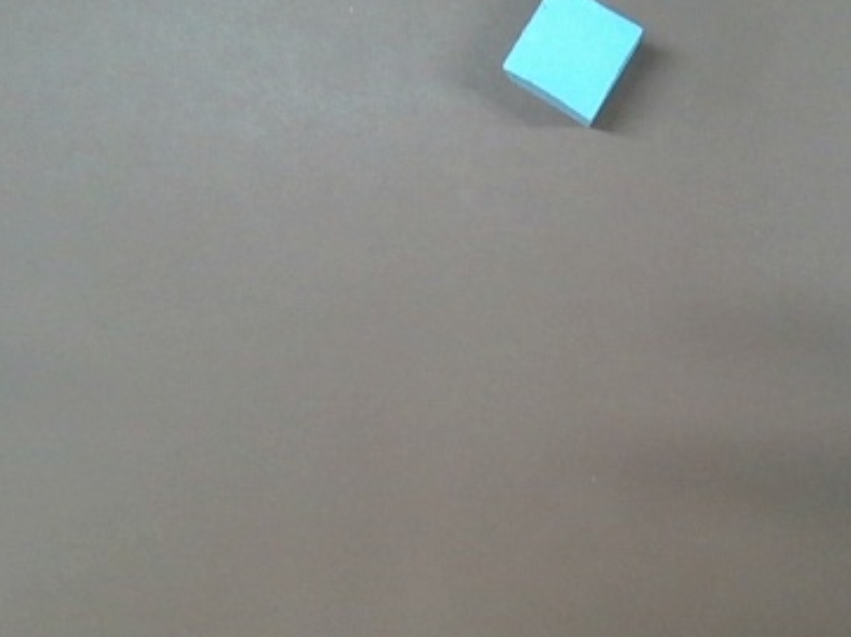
Can you estimate how wide the blue block actually is? No need to be exact.

6 cm

